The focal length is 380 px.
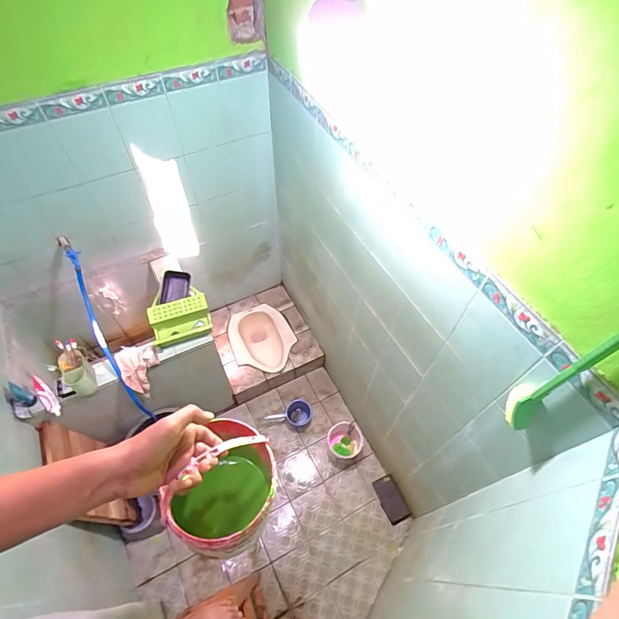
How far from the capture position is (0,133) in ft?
4.730

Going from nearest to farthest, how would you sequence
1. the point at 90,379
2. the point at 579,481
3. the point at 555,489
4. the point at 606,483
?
the point at 606,483 < the point at 579,481 < the point at 555,489 < the point at 90,379

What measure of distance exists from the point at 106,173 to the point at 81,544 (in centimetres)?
157.6

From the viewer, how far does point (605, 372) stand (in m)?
0.726

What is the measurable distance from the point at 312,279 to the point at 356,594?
1.592 m

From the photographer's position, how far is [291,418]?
2.317m

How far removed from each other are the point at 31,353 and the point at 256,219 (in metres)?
1.390

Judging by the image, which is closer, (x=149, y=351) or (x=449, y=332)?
(x=449, y=332)

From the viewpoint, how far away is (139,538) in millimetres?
1977

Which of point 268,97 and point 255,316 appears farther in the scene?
point 255,316

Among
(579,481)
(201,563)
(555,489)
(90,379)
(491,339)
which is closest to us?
(579,481)

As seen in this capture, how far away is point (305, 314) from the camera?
2551 mm

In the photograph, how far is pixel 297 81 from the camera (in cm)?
160.2

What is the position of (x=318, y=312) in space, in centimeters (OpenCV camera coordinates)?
(5.6, 2.1, 235.0)

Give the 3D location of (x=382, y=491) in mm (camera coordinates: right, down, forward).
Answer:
(406, 1008, 2123)

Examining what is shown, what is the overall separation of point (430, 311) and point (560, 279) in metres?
0.473

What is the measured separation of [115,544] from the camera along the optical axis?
1908 mm

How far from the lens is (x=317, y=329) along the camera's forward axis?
248.2 cm

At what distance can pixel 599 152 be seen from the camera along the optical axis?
0.588m

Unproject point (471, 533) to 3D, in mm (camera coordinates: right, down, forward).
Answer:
(506, 700, 1197)

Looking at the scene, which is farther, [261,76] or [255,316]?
[255,316]

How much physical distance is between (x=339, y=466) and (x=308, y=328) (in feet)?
2.875

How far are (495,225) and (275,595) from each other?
197.6 cm
